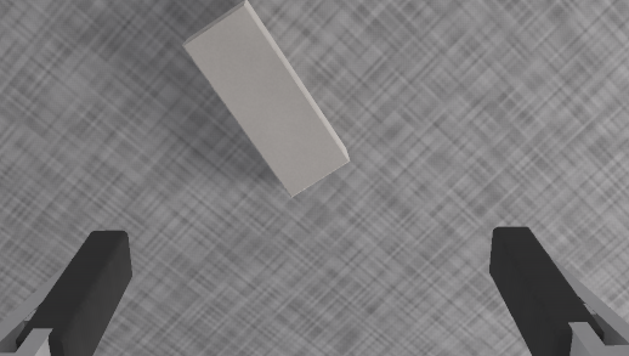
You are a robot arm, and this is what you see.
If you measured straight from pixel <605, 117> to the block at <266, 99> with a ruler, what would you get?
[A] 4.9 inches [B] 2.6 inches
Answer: [A] 4.9 inches
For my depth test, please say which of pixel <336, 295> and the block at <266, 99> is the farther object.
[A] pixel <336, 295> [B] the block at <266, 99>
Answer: [A] pixel <336, 295>
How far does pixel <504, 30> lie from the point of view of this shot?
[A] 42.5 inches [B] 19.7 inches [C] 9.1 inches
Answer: [C] 9.1 inches
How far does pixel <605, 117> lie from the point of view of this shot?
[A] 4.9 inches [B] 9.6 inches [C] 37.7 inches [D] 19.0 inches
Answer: [B] 9.6 inches
